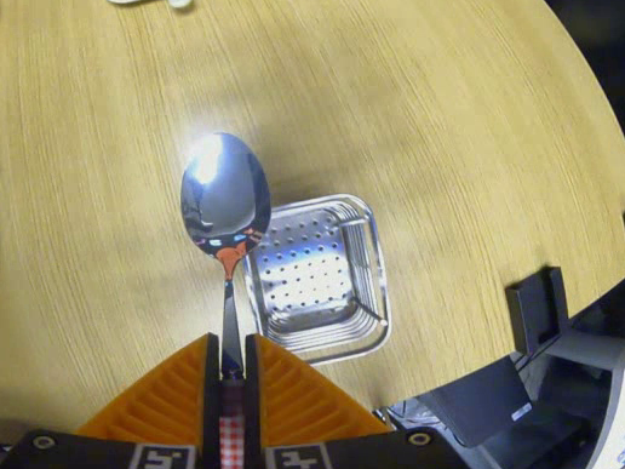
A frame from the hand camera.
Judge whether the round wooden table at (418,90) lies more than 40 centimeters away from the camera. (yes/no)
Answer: no
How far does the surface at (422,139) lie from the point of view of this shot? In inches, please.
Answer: approximately 12.3 inches
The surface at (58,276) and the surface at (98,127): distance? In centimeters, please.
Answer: approximately 15.6 centimeters
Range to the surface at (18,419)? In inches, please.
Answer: approximately 11.2 inches
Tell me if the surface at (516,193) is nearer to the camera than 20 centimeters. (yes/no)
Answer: no
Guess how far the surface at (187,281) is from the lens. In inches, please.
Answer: approximately 11.7 inches
